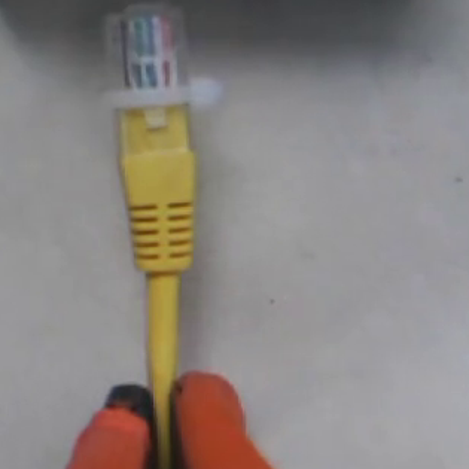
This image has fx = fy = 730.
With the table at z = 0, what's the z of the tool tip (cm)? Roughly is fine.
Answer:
The fingertips are 3 cm off the table.
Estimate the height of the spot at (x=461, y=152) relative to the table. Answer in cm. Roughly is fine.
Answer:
The spot at (x=461, y=152) is 0 cm above the table.
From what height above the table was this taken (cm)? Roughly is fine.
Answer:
The camera is 14 cm above the table.
